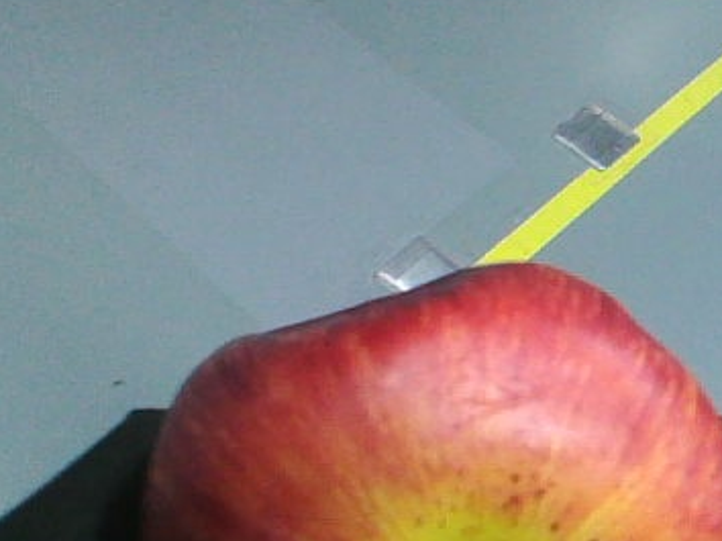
Depth reading at the spot at pixel (288, 299)?
Answer:
1.50 m.
Can you measure the spot at pixel (382, 47) to the spot at pixel (288, 299)?
Answer:
0.56 m.
Tell me the distance from the viewpoint to the spot at pixel (531, 366).
Answer:
0.10 m.
distance from camera to the spot at pixel (382, 47)?
Answer:
1.81 m.
Please determine whether the spot at pixel (147, 384) is closer to the camera than the spot at pixel (298, 99).
Answer:
Yes.
Between the spot at pixel (294, 223) and the spot at pixel (531, 366), how far is it?
Answer:
1.49 m.
What is the distance between the camera and the spot at pixel (52, 86)?
Answer:
1.73 m.
